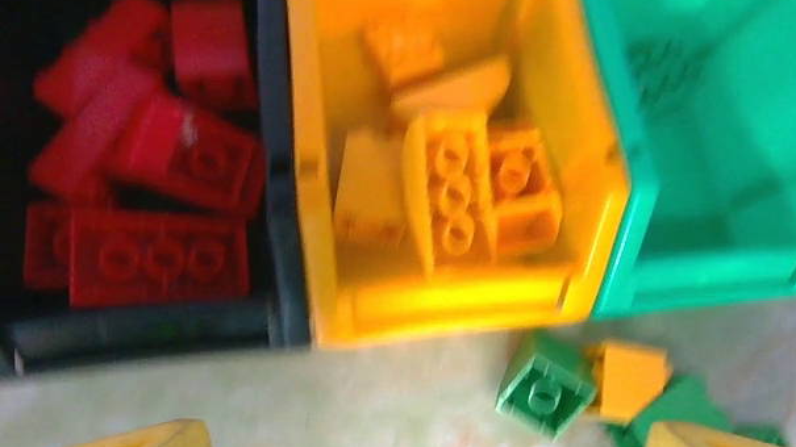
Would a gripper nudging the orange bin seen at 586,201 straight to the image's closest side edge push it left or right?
right
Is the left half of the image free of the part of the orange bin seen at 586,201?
yes
